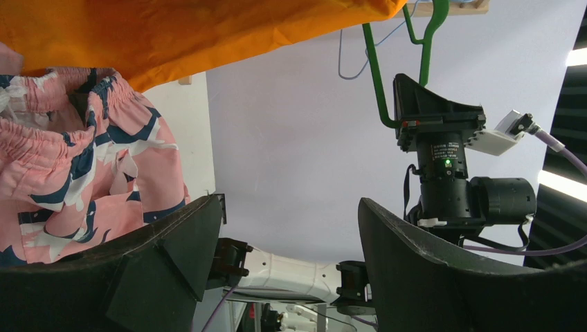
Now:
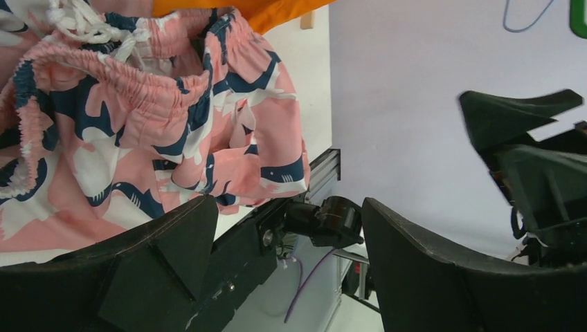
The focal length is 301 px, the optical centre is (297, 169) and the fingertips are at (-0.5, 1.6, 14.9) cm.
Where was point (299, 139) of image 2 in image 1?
[181, 184]
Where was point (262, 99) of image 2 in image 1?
[144, 149]
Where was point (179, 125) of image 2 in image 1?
[63, 174]
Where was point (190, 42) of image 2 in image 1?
[68, 98]
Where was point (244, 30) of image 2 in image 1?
[125, 90]
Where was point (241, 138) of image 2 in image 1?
[123, 185]
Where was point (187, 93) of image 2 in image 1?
[73, 145]
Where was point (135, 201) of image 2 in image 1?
out of view
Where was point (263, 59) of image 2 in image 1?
[144, 114]
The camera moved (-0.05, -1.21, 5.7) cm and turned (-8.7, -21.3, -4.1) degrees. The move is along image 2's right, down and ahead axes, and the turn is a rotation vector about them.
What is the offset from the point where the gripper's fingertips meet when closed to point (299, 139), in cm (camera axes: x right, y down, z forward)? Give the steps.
Match in image 1: (181, 184)
Lens distortion: small
With the camera's turn undone = (181, 184) rotated by (8.7, 21.3, 4.1) degrees = (299, 134)
Shift in y = 134 - 139 = -5 px, too small to triangulate
Estimated depth ≈ 31.3 cm
Right of the camera = (x - centre x) * depth / focal length = (299 - 297) * 31.3 / 301 = 0.2 cm
Down from the camera = (y - centre y) * depth / focal length = (139 - 169) * 31.3 / 301 = -3.1 cm
From the fingertips = (right, down, depth) - fingertips = (0.2, -3.1, 31.3) - (-0.5, 1.6, 14.9) = (0.7, -4.7, 16.4) cm
If I closed now, would that point be between the fingertips? no
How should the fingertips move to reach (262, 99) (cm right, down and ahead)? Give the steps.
Match in image 1: (144, 149)
Lens distortion: small
With the camera's turn undone = (144, 149) rotated by (8.7, 21.3, 4.1) degrees = (269, 100)
Shift in x = 269 - 262 = 7 px, too small to triangulate
Estimated depth ≈ 29.2 cm
Right of the camera = (x - centre x) * depth / focal length = (262 - 297) * 29.2 / 301 = -3.4 cm
Down from the camera = (y - centre y) * depth / focal length = (99 - 169) * 29.2 / 301 = -6.8 cm
From the fingertips = (right, down, depth) - fingertips = (-3.4, -6.8, 29.2) - (-0.5, 1.6, 14.9) = (-2.9, -8.4, 14.3) cm
If I closed now, would that point be between the fingertips? no
